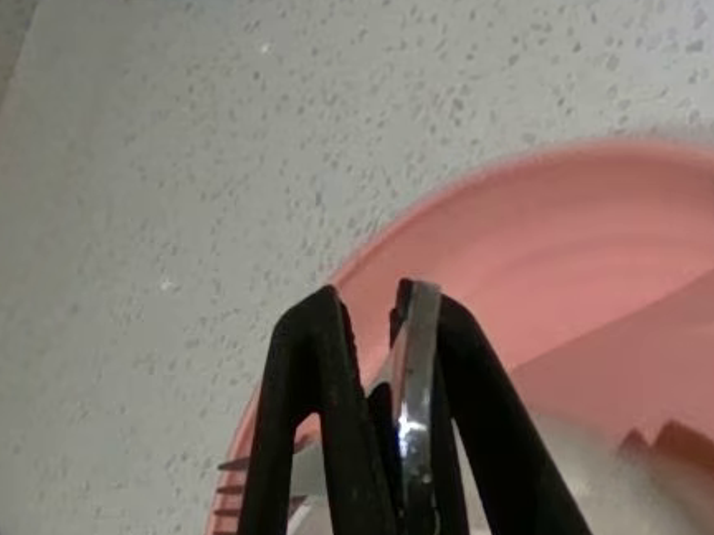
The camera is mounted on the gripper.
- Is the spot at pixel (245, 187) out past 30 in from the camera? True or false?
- false
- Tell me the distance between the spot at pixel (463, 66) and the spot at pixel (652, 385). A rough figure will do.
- 4 in
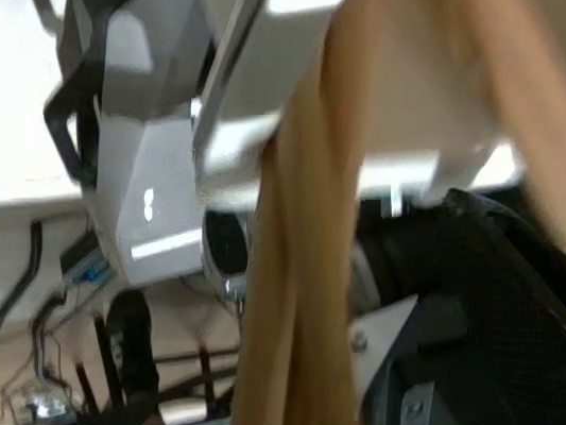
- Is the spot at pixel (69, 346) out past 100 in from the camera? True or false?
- false
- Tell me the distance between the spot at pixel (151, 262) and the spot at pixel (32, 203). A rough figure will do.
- 14 in
